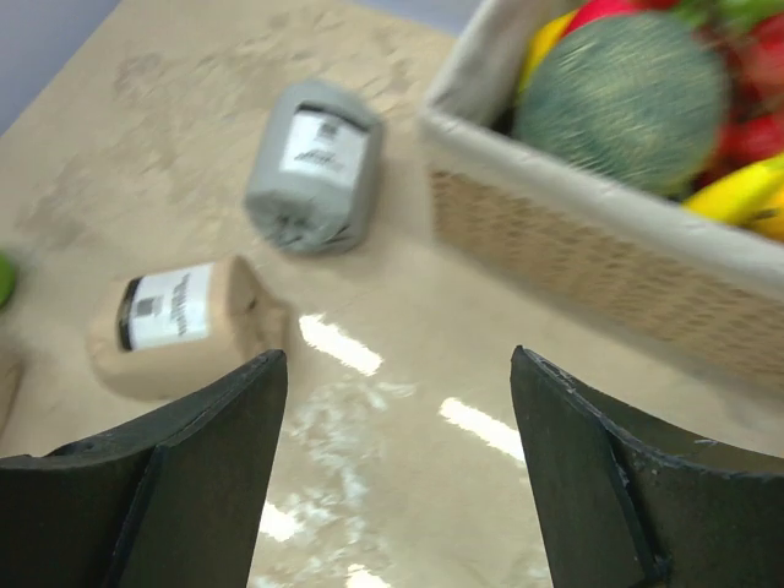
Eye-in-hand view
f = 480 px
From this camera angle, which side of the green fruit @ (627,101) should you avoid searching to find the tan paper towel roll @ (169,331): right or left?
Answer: right
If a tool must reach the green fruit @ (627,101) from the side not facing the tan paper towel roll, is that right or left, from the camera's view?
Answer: right
